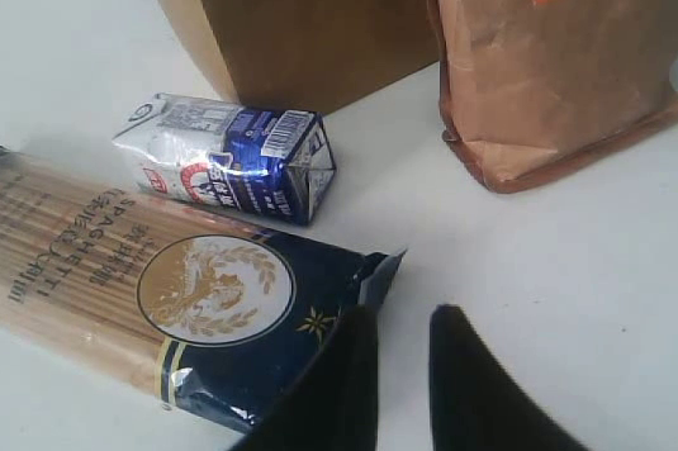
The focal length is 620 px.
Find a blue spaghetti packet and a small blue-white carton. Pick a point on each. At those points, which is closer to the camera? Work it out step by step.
Blue spaghetti packet: at (143, 290), depth ~ 26.7 cm
Small blue-white carton: at (232, 156), depth ~ 29.5 cm
Compare the depths: 26.7 < 29.5
Closer: blue spaghetti packet
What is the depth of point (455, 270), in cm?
28.4
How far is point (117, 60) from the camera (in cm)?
46.7
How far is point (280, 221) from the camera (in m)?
0.317
